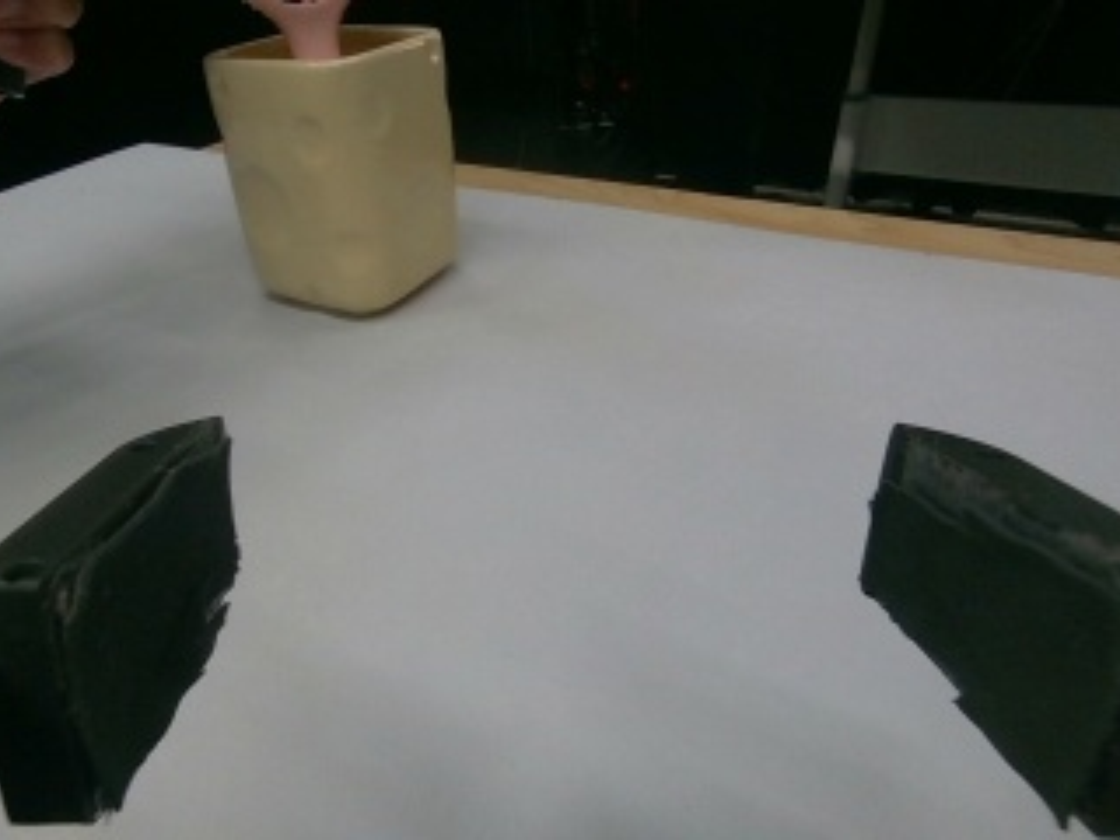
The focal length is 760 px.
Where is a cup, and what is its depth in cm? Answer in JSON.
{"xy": [344, 166], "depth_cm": 30.5}
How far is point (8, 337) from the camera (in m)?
0.36
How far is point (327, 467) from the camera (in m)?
0.26
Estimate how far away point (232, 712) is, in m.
0.19
